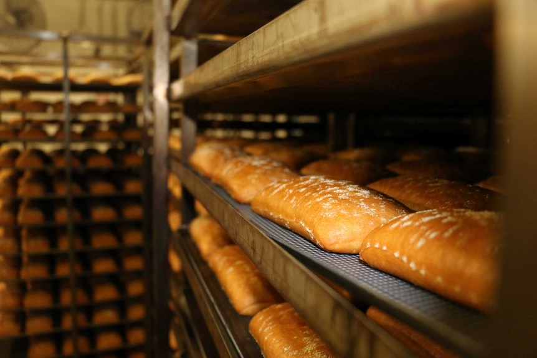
please estimate depth for the baked bread roll seen at x=326, y=211
Roughly is fine.
About 22 in.
